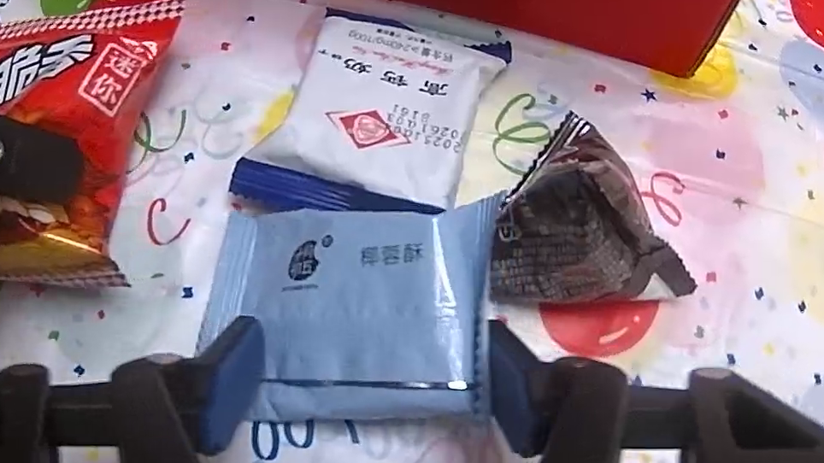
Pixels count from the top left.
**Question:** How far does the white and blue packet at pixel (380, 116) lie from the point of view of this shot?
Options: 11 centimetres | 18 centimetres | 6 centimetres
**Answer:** 18 centimetres

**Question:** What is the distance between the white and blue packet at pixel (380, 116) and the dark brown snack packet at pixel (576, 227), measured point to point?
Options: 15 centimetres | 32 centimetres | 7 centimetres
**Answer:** 7 centimetres

